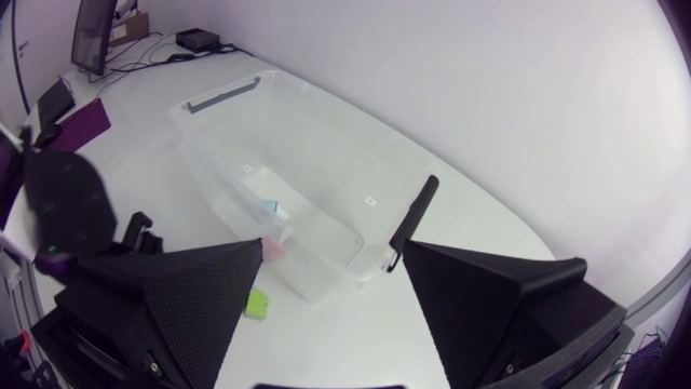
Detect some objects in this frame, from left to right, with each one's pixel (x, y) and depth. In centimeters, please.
1. green block: [257, 303], 25.1 cm
2. clear plastic storage bin: [326, 185], 37.3 cm

